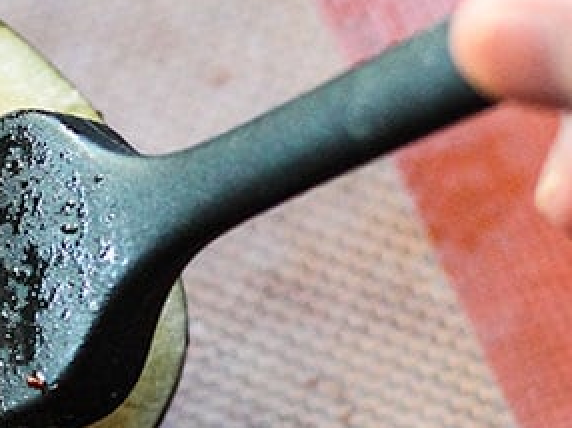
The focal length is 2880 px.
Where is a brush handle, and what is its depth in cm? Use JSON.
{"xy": [319, 137], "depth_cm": 36.0}
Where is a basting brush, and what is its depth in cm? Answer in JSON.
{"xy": [17, 269], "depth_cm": 39.9}
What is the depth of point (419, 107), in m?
0.347
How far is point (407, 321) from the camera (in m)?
0.468
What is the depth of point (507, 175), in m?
0.479
